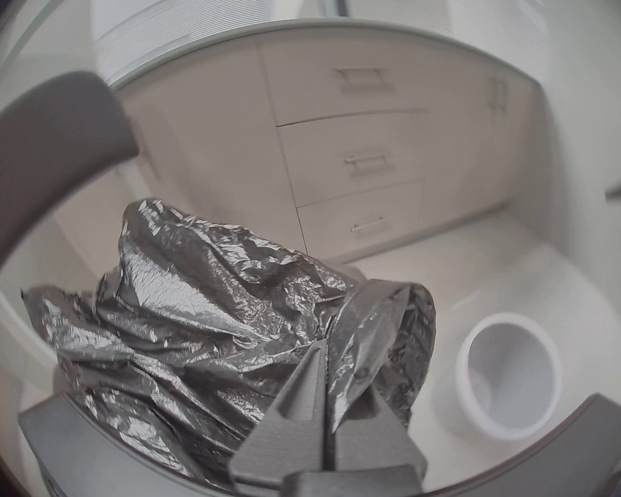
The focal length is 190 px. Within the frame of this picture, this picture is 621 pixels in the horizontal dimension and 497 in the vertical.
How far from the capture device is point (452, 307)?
21.52 inches

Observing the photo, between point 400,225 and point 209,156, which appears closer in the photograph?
point 209,156

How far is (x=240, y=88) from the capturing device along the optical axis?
33.4 cm

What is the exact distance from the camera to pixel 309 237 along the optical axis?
2.020ft

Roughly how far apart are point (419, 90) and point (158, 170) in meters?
0.724

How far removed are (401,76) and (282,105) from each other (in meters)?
0.324

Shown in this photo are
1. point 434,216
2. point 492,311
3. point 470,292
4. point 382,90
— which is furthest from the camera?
point 434,216

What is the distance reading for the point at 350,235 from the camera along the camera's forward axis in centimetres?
64.8

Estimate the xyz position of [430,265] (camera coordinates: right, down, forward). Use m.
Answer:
(0.487, 0.071, 0.705)

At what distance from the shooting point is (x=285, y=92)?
0.359 meters

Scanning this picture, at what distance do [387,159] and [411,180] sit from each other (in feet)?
0.429

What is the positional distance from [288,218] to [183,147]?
1.091 feet

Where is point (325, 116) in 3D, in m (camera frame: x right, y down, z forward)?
(0.033, -0.319, 0.408)

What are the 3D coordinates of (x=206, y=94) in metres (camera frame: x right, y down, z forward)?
(-0.233, -0.331, 0.323)

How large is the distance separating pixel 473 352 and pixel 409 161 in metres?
0.561

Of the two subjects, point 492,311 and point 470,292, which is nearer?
point 492,311

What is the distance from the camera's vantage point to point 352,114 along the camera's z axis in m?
0.417

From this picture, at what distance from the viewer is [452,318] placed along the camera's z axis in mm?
518

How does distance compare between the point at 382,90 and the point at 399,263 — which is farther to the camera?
the point at 399,263

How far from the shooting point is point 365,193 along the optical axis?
1.845ft

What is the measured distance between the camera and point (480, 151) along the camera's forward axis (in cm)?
53.8

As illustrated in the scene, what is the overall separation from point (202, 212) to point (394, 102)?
0.597m

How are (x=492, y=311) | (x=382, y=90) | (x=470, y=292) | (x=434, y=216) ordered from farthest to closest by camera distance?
(x=434, y=216)
(x=470, y=292)
(x=492, y=311)
(x=382, y=90)
